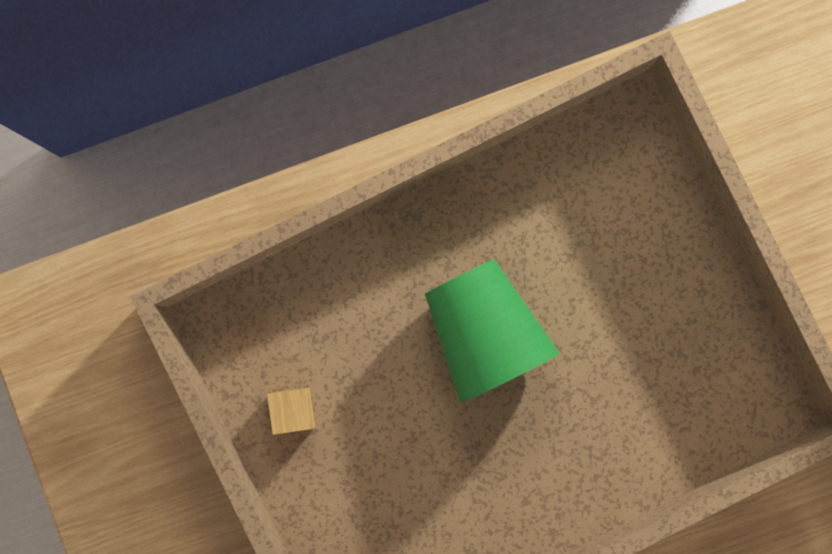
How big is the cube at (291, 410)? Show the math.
Physical span: about 2.8 cm
Edge pixels: (270, 414), (311, 408)
Apparent span = sqrt((311 - 270)^2 + (414 - 408)^2) = 41 px
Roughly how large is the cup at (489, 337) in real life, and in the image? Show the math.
Physical span: about 7.8 cm
Edge pixels: (458, 276), (510, 379)
Apparent span = sqrt((510 - 458)^2 + (379 - 276)^2) = 115 px
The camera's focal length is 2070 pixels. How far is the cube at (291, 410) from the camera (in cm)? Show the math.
Depth = focal length * physical span / apparent span = 2070 * 2.8 / 41 = 141.4 cm
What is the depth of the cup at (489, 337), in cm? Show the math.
Depth = focal length * physical span / apparent span = 2070 * 7.8 / 115 = 140.4 cm
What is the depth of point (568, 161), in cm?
144.5
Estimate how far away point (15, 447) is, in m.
2.24
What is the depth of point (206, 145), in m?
2.25
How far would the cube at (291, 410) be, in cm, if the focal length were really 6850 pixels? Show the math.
Depth = focal length * physical span / apparent span = 6850 * 2.8 / 41 = 467.8 cm
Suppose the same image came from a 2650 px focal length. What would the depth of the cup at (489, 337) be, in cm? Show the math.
Depth = focal length * physical span / apparent span = 2650 * 7.8 / 115 = 179.7 cm
